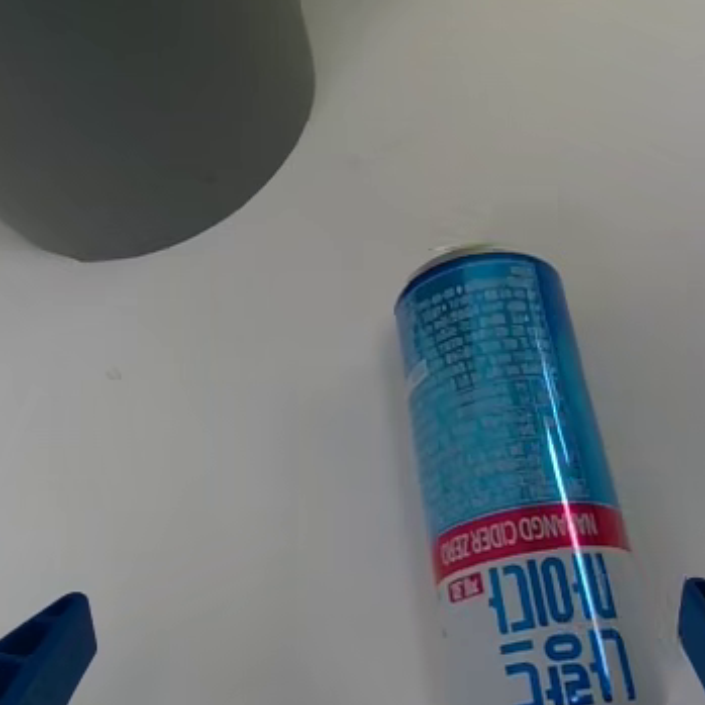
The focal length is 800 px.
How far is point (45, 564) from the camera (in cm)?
27.2
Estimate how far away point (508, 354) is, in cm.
21.5
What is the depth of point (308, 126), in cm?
33.4
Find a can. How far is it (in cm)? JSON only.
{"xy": [514, 501], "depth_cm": 19.7}
